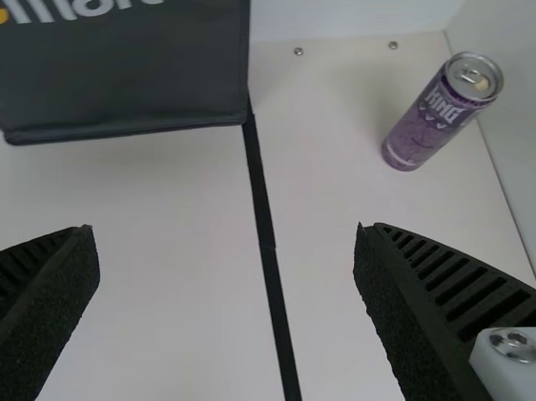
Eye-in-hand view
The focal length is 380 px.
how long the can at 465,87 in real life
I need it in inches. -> 6.2 in
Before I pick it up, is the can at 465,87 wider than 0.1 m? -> no
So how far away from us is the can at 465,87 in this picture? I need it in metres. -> 0.337 m
